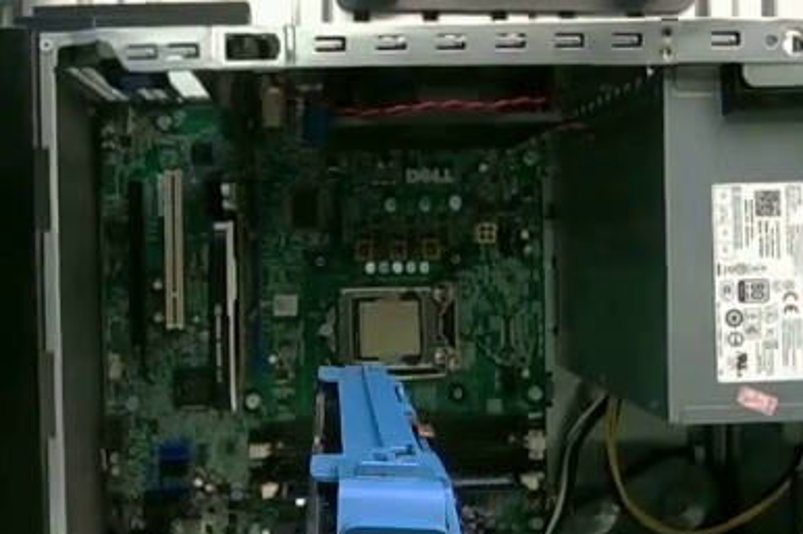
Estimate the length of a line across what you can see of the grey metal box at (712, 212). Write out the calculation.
Physical size: about 13.8 cm
Edges: (709, 66), (717, 422)
Size in the image = sqrt((717 - 709)^2 + (422 - 66)^2) = 356 px
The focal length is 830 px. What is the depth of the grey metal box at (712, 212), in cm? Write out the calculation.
Distance from the camera = focal length * physical size / size in the image = 830 * 13.8 / 356 = 32.2 cm
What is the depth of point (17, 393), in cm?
29.7
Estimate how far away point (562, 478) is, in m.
0.455
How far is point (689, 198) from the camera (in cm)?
31.7
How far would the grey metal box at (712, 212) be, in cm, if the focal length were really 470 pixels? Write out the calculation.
Distance from the camera = focal length * physical size / size in the image = 470 * 13.8 / 356 = 18.2 cm
